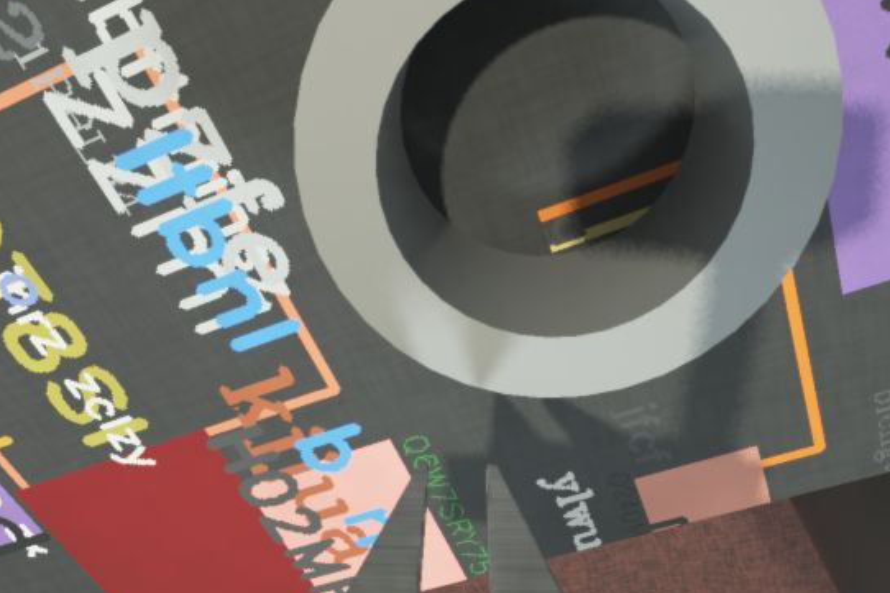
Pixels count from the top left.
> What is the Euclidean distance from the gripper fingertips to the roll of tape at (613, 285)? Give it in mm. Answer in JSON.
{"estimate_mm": 63}
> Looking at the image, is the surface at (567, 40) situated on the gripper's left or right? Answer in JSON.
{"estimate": "right"}
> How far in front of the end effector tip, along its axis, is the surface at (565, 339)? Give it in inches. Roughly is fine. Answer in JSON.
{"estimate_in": 1}
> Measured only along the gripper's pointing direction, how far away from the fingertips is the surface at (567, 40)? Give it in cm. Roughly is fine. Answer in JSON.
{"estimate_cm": 7}
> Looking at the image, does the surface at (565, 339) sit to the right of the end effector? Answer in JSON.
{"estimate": true}
